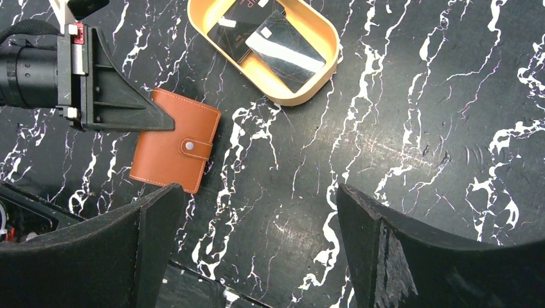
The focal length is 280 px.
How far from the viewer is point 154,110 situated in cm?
29.8

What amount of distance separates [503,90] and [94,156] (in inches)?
20.30

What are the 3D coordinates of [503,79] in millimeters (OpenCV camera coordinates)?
(245, -82, 293)

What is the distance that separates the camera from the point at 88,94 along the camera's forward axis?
261 millimetres

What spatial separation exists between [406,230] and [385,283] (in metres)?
0.019

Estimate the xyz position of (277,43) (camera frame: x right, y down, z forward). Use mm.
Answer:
(6, -133, 328)

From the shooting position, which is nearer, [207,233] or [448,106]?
[448,106]

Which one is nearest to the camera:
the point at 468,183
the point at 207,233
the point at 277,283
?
the point at 468,183

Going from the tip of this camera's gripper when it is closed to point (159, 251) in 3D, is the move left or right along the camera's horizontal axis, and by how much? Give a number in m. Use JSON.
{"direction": "left", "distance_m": 0.038}

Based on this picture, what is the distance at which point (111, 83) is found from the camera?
280 mm

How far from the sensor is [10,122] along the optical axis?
433mm

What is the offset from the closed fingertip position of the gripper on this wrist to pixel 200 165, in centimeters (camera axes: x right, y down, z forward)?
(-7.7, -0.8, 17.7)

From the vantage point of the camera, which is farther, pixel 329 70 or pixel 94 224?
pixel 329 70

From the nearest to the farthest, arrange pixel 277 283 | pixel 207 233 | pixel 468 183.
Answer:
pixel 468 183 → pixel 277 283 → pixel 207 233

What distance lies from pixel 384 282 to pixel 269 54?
0.294m

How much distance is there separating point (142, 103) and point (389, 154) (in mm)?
274

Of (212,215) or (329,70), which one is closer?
(329,70)

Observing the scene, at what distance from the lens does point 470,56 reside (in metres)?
0.301

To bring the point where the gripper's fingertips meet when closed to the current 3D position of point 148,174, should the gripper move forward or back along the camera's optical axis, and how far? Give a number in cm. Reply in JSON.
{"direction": "forward", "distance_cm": 15.4}

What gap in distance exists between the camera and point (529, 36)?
0.290m

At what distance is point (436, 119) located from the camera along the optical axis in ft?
0.997

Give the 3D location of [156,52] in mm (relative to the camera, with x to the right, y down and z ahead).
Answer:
(-162, -145, 386)

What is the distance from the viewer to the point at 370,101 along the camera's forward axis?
1.050ft

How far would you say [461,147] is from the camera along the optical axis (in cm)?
29.7

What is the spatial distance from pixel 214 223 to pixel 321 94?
206 millimetres

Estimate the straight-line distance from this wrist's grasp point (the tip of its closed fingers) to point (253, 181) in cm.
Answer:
19.5

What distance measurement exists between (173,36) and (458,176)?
0.394 meters
